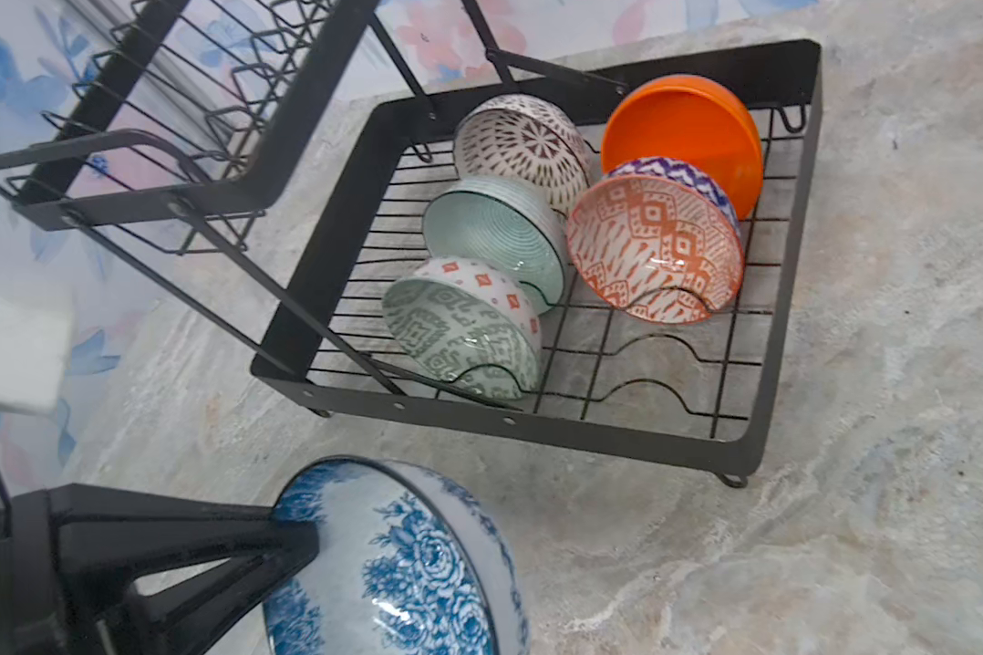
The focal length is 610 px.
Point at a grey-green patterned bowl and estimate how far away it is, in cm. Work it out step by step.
Location: (513, 240)
Edges: (439, 195), (563, 264)
Apparent size = sqrt((563 - 439)**2 + (264 - 195)**2) = 142 px
Actual size ~ 9.9 cm
Distance from the camera = focal length * actual size / apparent size = 610 * 9.9 / 142 = 42.5 cm
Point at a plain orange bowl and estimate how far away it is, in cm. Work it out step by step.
Location: (684, 118)
Edges: (615, 111), (762, 161)
Apparent size = sqrt((762 - 615)**2 + (161 - 111)**2) = 155 px
Actual size ~ 10.2 cm
Distance from the camera = focal length * actual size / apparent size = 610 * 10.2 / 155 = 40.1 cm
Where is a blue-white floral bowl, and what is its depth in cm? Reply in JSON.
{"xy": [398, 628], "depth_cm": 25.7}
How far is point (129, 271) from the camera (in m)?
0.781
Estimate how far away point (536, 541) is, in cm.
42.1
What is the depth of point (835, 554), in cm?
34.8
